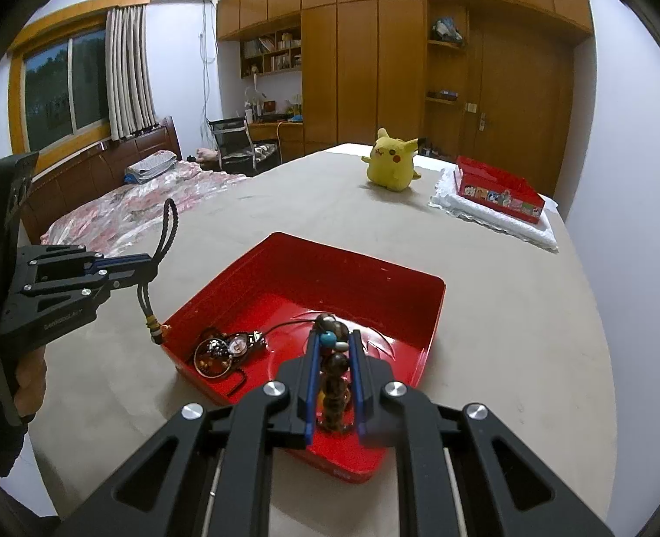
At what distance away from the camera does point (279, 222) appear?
53.8 cm

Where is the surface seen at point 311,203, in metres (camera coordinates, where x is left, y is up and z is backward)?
(0.045, 0.153, -0.614)

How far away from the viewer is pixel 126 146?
174.1 cm

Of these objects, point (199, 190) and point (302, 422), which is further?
point (199, 190)

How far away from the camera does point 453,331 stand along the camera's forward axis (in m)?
0.312

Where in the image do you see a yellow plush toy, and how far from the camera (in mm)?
[392, 163], 617 mm

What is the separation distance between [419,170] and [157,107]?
265.3 centimetres

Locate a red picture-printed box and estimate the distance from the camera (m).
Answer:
[498,193], 0.549 m

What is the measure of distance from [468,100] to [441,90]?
43.8 centimetres

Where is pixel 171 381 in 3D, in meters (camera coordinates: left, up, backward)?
(0.189, -0.132, -0.253)

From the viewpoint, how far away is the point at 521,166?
75.38 inches

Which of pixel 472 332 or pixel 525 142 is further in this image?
pixel 525 142

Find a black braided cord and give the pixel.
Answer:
(166, 232)

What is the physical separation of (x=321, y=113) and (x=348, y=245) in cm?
211.2

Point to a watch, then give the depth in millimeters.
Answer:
(243, 344), 289 millimeters

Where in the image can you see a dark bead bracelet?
(218, 352)

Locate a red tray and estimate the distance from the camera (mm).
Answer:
[307, 267], 384 mm

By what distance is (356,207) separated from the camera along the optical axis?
59.4 centimetres

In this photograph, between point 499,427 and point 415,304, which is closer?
point 499,427

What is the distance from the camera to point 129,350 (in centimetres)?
28.0

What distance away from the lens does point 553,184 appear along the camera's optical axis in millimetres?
1793

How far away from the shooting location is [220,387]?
0.842ft

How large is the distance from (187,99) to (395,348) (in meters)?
3.162
